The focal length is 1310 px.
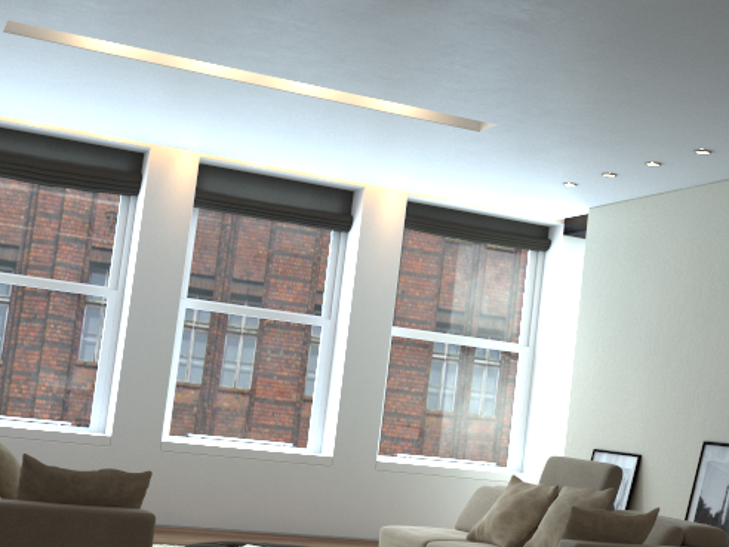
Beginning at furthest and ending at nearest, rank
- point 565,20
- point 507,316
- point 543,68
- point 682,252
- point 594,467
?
point 507,316 → point 682,252 → point 594,467 → point 543,68 → point 565,20

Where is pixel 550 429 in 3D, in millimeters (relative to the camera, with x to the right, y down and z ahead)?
(1695, 1420, 11882)

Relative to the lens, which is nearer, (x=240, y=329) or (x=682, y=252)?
(x=682, y=252)

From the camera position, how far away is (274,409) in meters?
11.4

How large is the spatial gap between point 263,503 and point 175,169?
2.83 meters

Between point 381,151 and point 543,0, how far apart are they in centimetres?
398

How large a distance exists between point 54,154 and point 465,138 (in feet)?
12.2

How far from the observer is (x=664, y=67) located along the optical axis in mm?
6630

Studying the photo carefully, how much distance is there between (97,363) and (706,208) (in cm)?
503

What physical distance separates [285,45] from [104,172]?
13.5 feet

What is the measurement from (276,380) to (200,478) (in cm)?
111

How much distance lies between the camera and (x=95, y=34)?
24.6 ft

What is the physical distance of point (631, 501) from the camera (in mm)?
9734

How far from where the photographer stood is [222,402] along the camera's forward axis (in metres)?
11.2

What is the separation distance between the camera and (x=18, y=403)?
1068cm

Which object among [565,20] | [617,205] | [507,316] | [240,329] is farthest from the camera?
[507,316]

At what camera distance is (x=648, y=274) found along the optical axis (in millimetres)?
9983

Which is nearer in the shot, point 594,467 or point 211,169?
point 594,467

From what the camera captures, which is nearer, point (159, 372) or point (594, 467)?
point (594, 467)

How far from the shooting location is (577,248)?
12088 millimetres

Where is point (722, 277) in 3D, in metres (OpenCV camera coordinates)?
(2.51, 0.03, 9.05)

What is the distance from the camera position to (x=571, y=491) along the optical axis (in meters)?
7.32

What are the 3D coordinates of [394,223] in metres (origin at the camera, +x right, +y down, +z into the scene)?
(0.27, -0.44, 11.49)
